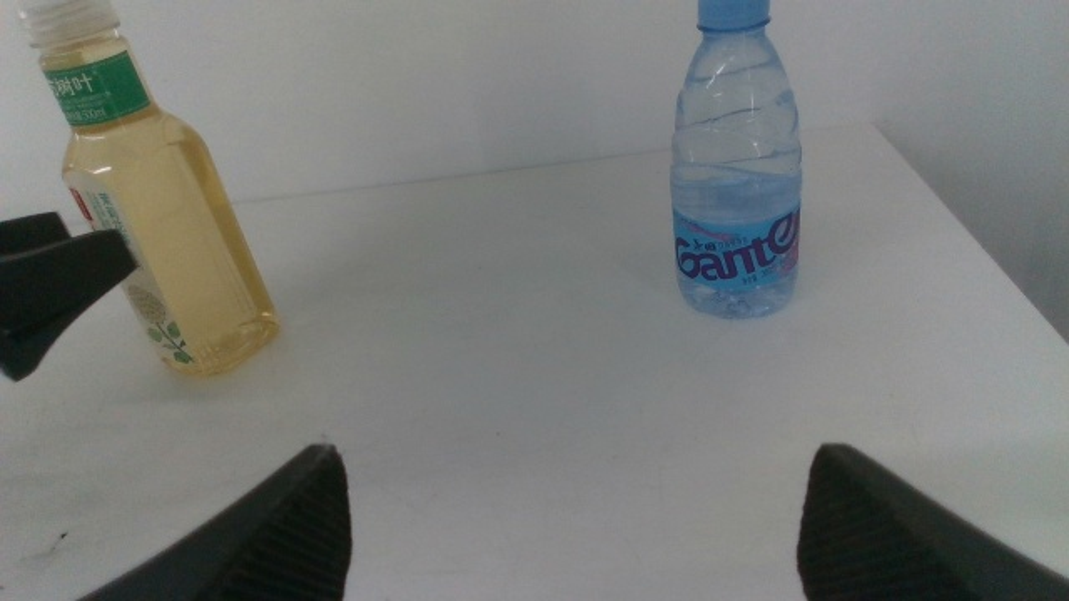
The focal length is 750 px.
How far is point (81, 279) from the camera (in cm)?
33.0
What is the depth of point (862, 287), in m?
0.416
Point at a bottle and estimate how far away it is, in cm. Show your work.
Position in the image: (142, 182)
Edge pixels: (80, 208), (203, 143)
Span in the image = √((203 - 80)² + (208 - 143)²) = 139 px
Physical span ≈ 6.8 cm
Depth = focal length × physical span / span in the image = 750 × 6.8 / 139 = 36.7 cm
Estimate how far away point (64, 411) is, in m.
0.428
